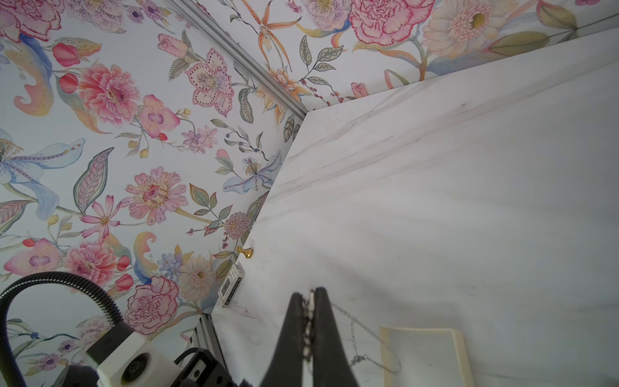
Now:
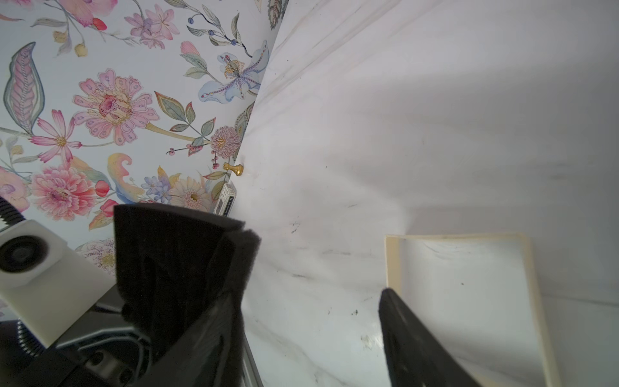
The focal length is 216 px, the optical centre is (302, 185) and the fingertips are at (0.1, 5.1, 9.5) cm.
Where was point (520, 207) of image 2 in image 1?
[454, 311]
